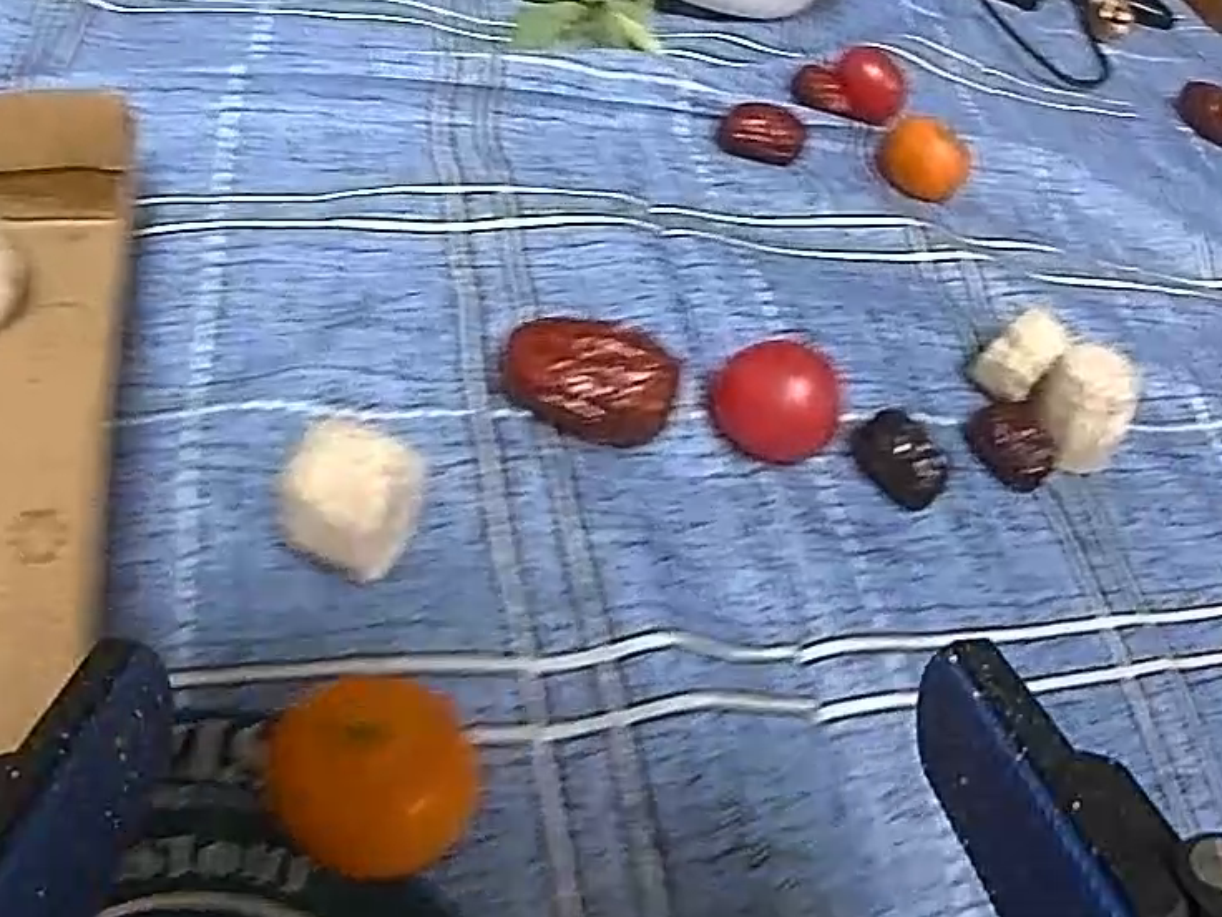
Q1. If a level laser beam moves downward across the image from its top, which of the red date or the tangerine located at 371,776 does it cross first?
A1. the red date

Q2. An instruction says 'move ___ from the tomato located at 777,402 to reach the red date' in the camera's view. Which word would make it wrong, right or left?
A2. right

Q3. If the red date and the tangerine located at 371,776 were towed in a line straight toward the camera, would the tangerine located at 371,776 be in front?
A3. yes

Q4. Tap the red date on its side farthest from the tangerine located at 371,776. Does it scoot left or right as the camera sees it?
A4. left

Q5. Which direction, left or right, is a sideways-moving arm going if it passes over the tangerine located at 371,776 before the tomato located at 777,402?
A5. right

